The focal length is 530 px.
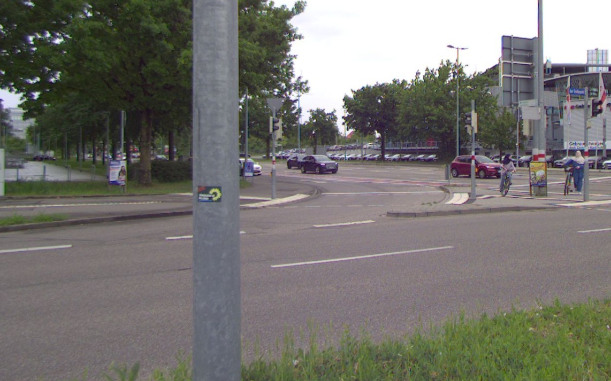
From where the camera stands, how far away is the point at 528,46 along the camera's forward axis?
2093 cm

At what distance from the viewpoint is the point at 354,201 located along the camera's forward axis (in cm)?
1679

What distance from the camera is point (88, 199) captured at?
1687 cm

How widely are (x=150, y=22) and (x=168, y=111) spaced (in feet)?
19.3

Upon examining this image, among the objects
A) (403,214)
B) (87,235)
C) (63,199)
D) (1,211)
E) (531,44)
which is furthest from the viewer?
(531,44)

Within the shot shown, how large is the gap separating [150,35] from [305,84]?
17247mm

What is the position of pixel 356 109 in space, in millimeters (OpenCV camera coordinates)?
(7199, -10732, 72086)

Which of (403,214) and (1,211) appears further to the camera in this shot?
(1,211)

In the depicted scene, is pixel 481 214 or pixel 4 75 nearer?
pixel 481 214

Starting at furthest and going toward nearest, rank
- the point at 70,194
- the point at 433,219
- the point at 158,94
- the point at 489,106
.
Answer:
the point at 489,106 > the point at 158,94 > the point at 70,194 > the point at 433,219

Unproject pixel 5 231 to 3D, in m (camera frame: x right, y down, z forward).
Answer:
(-5.67, 0.72, 10.86)

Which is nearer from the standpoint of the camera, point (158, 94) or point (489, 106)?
point (158, 94)

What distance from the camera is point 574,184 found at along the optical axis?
19686 mm

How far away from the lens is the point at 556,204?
45.5ft

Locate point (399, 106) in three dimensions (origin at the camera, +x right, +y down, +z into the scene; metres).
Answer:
(11.49, -9.85, 62.63)

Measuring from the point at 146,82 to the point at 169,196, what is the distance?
35.3ft

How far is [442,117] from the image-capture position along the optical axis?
199ft

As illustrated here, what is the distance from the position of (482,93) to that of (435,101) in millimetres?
6935

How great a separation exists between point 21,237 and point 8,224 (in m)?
2.32

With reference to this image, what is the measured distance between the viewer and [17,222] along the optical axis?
39.5 feet

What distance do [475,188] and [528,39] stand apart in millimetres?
6472

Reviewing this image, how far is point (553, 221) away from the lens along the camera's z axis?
10.4 m

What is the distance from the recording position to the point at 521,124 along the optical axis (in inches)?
832
